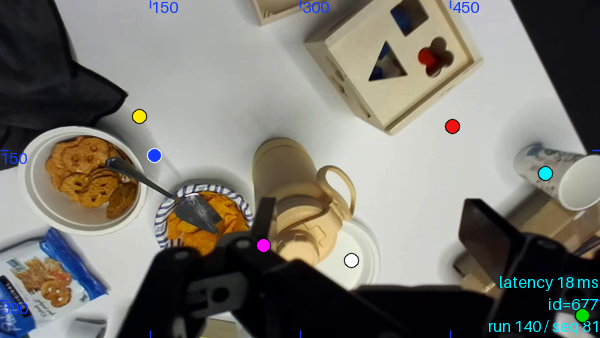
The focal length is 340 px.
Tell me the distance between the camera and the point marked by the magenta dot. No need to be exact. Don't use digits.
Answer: one hundred fifteen millimetres
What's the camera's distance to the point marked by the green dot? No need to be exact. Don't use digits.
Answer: one hundred fourteen millimetres
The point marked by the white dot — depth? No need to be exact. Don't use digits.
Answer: six hundred forty-two millimetres
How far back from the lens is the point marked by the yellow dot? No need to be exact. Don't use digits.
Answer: five hundred millimetres
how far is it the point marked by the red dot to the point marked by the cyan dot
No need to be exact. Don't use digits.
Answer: one hundred sixty-three millimetres
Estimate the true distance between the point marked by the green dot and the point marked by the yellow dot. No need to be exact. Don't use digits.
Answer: five hundred twenty-two millimetres
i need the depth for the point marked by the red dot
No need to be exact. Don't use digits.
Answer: five hundred eighty-three millimetres
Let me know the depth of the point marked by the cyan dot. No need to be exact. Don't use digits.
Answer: five hundred fifty-eight millimetres
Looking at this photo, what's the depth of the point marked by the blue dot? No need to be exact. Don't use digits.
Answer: five hundred twenty-one millimetres
